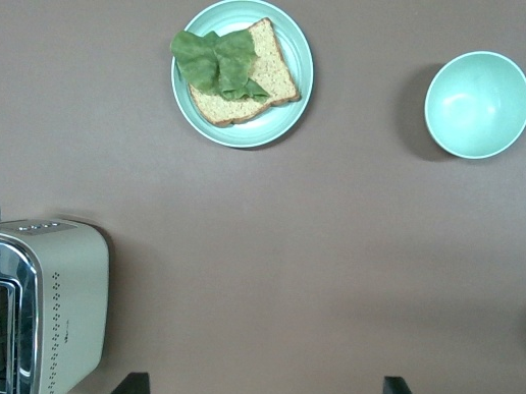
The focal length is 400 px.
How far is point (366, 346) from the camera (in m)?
0.622
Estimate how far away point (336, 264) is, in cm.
60.5
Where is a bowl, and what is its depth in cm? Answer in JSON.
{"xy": [477, 102], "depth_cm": 54.9}
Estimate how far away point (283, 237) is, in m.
0.603
